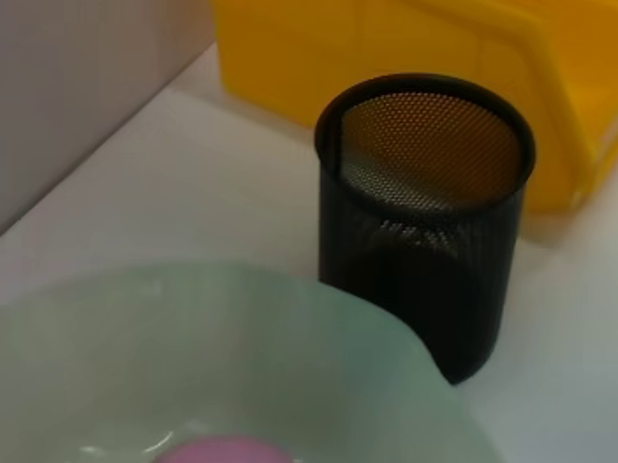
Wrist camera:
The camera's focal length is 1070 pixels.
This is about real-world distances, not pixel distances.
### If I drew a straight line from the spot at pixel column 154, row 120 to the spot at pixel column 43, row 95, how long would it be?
0.081 metres or so.

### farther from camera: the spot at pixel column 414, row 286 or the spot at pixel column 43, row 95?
The spot at pixel column 43, row 95 lies farther out.

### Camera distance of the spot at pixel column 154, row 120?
The camera is 0.573 metres from the spot at pixel column 154, row 120.

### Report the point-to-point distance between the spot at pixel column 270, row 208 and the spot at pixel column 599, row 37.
Just about 0.198 metres.

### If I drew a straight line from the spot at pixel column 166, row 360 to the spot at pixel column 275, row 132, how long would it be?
roughly 0.183 metres

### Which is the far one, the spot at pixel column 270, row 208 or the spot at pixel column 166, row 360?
I'd go with the spot at pixel column 270, row 208.

